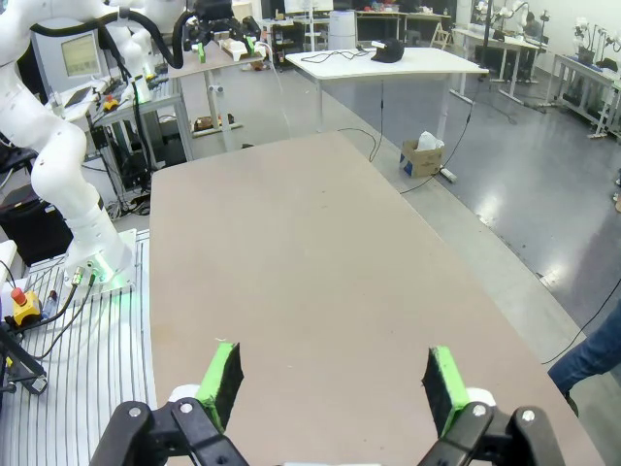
Farther one, the surface at (556, 201) or the surface at (152, 309)?
The surface at (556, 201)
Find the distance between the surface at (364, 221) and the surface at (304, 216). Measure in meters.
Approx. 0.136 meters
the surface at (313, 193) or the surface at (564, 22) nearer to camera
The surface at (313, 193)
depth from camera for the surface at (364, 221)
Measure in meters.
Approx. 0.759 meters
Which is at less depth: the surface at (304, 216) or the surface at (368, 78)?
The surface at (304, 216)
What's the spatial distance between the surface at (564, 22) and the surface at (368, 78) (meters)?
Approx. 4.368 meters
